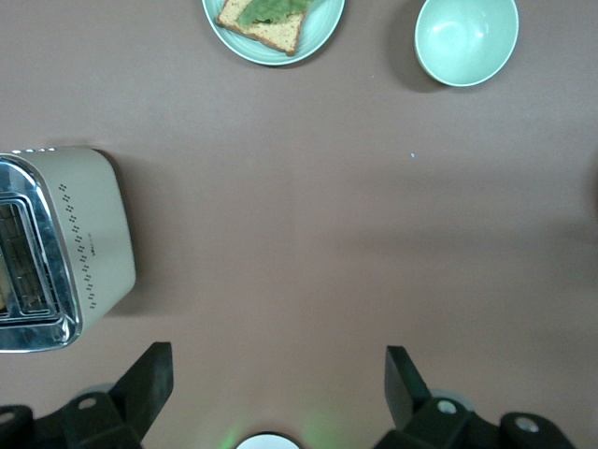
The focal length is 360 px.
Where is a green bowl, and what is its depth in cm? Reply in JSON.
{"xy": [466, 38], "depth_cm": 51.1}
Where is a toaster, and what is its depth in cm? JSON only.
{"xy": [85, 243], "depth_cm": 46.9}
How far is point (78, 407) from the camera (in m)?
0.102
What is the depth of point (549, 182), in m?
0.575
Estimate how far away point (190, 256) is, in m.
0.610
